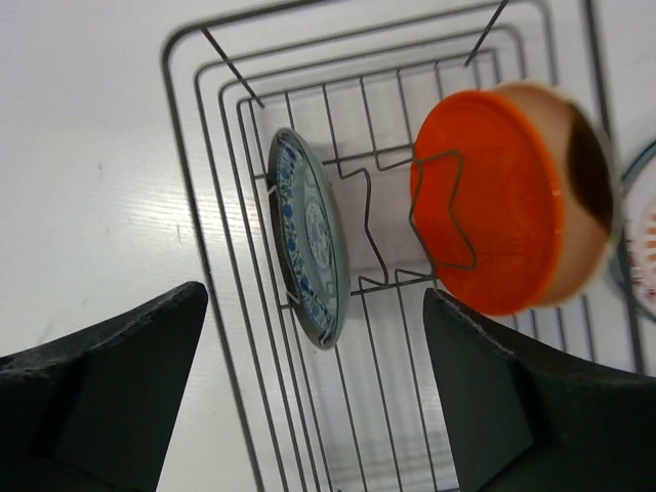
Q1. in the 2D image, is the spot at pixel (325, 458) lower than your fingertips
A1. Yes.

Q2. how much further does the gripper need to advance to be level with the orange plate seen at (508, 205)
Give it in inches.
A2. 3.4 in forward.

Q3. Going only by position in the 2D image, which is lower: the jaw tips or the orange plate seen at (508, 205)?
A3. In the 2D image, the jaw tips appear lower than the orange plate seen at (508, 205).

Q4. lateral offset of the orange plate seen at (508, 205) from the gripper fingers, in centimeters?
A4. Probably 11.1 cm right.

